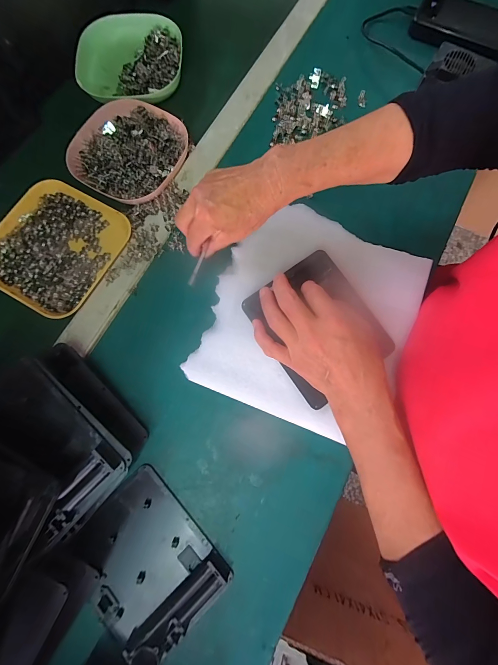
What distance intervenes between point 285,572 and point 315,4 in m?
0.731

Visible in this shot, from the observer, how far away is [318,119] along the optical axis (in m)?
0.375

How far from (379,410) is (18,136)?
0.554 m

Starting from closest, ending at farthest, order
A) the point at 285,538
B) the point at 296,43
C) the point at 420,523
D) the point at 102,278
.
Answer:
the point at 420,523 < the point at 285,538 < the point at 102,278 < the point at 296,43

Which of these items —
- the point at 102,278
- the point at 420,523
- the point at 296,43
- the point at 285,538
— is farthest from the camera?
the point at 296,43

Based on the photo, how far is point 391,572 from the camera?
0.856 feet

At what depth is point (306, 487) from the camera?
12.70 inches

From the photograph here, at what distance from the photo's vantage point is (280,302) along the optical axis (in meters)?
0.285

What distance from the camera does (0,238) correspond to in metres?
0.367

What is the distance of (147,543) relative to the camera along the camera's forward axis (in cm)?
31.9

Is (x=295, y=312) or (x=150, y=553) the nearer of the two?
(x=295, y=312)

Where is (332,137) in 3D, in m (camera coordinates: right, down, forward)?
(0.077, -0.180, 0.256)

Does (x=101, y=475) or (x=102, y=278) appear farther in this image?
(x=102, y=278)

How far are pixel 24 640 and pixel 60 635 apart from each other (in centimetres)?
3.8

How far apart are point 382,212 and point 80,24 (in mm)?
486

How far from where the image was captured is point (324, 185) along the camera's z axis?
27.2 cm

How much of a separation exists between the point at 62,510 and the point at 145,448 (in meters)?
0.080

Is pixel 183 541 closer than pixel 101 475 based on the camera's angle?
No

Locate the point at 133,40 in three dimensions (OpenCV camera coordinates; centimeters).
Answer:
(-16.6, -42.4, 39.8)

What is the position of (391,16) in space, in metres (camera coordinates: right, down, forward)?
(0.213, -0.470, 0.391)

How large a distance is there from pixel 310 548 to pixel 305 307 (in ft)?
0.748

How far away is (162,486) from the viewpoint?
326 millimetres

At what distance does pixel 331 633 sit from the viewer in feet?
1.407
